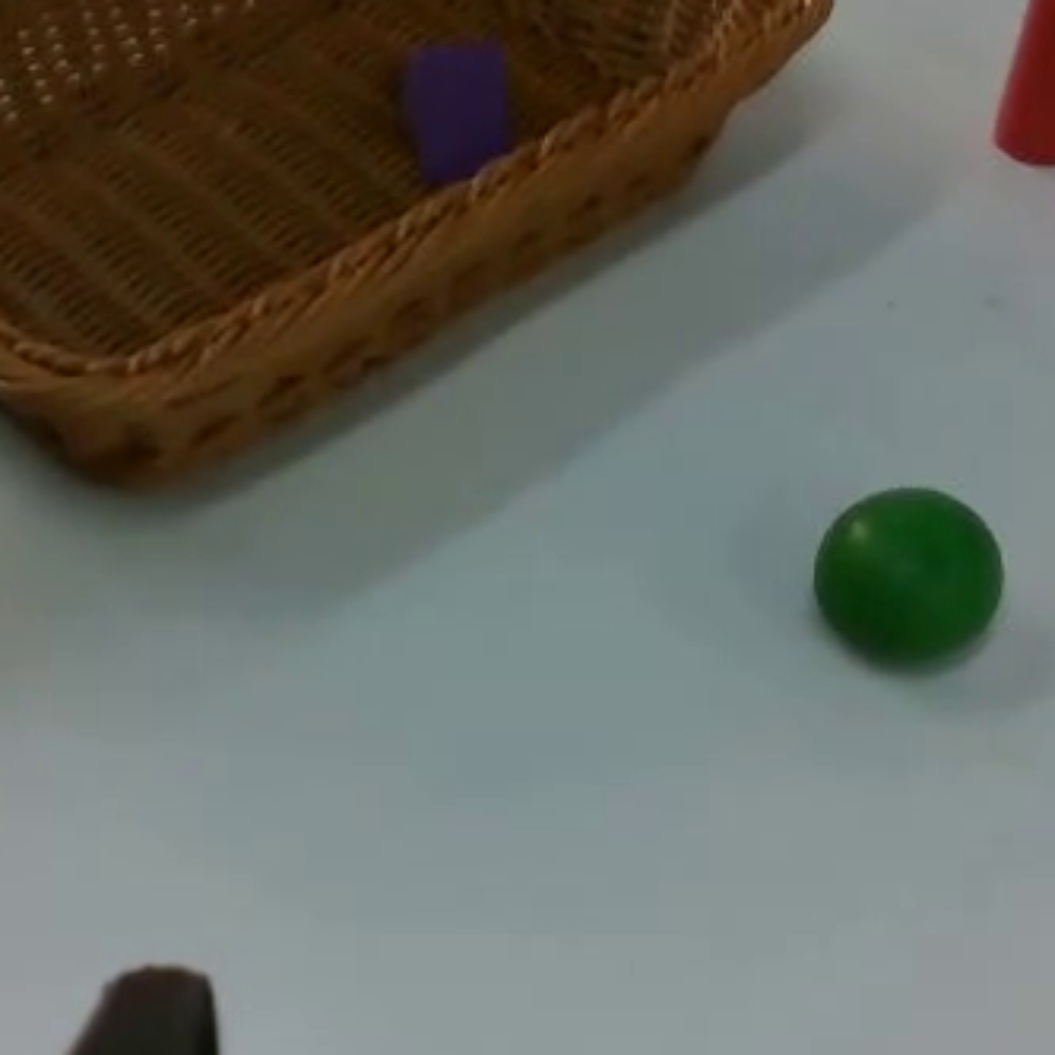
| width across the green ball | 4.4 cm |
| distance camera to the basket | 63.6 cm |
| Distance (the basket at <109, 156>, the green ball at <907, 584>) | 30.3 cm |
